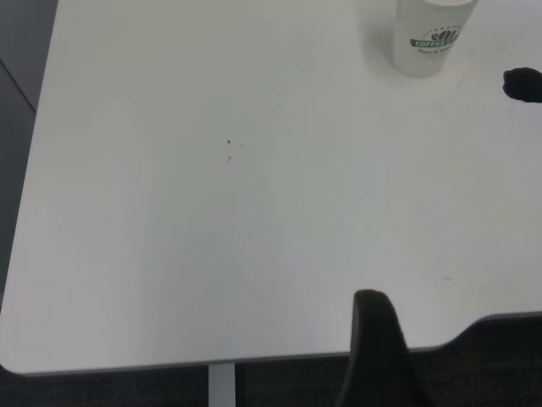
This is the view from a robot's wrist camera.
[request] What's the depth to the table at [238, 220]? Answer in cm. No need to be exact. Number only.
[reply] 53
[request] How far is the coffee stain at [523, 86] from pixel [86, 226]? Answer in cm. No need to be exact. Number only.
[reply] 51
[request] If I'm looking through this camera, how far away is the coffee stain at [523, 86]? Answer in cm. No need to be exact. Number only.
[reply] 60
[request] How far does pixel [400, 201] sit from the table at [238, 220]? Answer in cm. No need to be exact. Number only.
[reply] 17
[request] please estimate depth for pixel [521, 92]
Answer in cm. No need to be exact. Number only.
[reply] 59
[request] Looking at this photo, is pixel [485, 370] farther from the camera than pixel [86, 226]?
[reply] yes
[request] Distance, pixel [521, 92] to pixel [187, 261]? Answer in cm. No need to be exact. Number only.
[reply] 42
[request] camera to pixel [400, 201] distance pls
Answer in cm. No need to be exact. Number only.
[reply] 54
